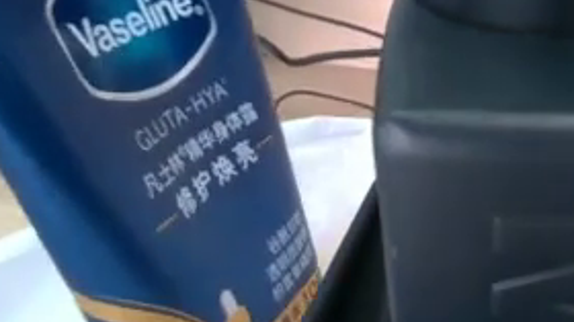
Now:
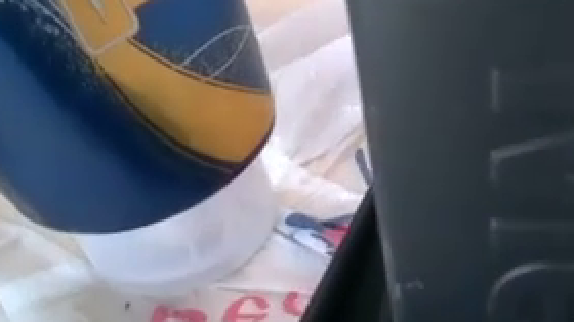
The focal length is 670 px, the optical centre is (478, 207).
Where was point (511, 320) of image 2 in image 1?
on the gripper
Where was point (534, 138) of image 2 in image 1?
on the gripper
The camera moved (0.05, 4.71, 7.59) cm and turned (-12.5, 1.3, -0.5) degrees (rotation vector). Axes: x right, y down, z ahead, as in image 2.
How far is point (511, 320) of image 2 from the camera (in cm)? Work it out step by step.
Same point in image 1: it moves with the camera, so can't triangulate
Depth by eye ≈ 6.7 cm
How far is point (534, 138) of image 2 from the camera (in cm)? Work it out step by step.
Same point in image 1: it moves with the camera, so can't triangulate
Depth by eye ≈ 5.3 cm
